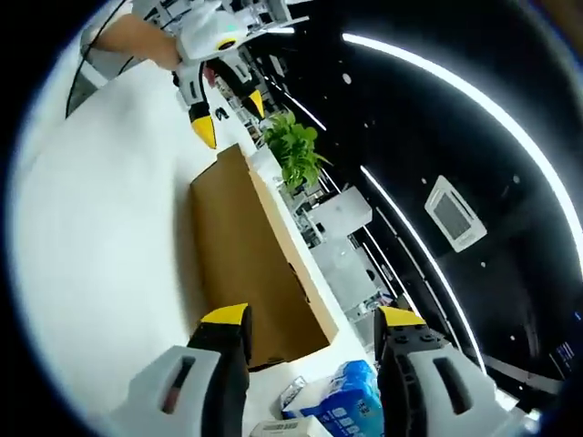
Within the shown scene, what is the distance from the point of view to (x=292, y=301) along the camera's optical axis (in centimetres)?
15.0

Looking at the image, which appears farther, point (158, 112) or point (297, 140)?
point (297, 140)

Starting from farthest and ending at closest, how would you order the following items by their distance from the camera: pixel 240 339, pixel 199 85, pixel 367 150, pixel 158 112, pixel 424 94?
pixel 367 150
pixel 424 94
pixel 158 112
pixel 199 85
pixel 240 339

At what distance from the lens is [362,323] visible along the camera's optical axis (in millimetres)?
2252

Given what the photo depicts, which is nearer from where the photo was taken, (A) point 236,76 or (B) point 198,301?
(B) point 198,301

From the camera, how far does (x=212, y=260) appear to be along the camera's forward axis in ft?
0.646

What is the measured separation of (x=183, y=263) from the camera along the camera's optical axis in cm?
17.7

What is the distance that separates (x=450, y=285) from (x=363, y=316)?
2232mm

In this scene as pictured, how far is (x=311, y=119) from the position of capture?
4742mm

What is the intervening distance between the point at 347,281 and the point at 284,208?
591mm

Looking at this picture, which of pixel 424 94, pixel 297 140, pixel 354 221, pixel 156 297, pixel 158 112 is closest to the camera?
pixel 156 297

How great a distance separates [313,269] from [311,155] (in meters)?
0.542

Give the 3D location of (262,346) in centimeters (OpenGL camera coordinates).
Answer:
(-3.9, -11.1, -14.1)

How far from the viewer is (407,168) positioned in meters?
2.774

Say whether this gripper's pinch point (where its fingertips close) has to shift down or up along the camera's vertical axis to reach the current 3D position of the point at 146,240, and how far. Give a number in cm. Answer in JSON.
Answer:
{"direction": "up", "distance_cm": 3.7}

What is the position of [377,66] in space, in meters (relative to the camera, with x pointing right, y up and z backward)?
(0.974, 2.137, -1.844)

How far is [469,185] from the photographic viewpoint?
1.657 metres

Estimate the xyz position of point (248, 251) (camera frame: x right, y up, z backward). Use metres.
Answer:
(-0.058, -0.030, -0.184)

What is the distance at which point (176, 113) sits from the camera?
314 millimetres

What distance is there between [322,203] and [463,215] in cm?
415.4

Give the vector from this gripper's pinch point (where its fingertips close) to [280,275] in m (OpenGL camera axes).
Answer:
(-0.034, 0.008, -0.036)

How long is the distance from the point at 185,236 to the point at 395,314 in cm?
23.3

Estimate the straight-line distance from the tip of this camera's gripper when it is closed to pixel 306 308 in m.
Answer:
0.025

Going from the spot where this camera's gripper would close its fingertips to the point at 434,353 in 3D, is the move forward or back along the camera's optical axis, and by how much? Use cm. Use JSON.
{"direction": "back", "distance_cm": 7.6}

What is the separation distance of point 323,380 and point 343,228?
5.570m

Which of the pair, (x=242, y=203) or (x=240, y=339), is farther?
(x=242, y=203)

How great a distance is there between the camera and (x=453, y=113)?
1.349 metres
